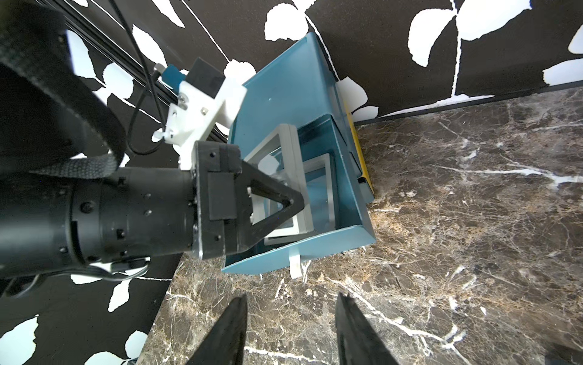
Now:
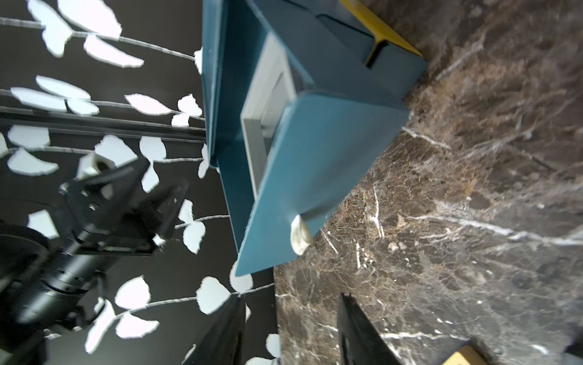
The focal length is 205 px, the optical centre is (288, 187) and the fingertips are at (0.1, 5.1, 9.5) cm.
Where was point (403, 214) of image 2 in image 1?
[324, 274]
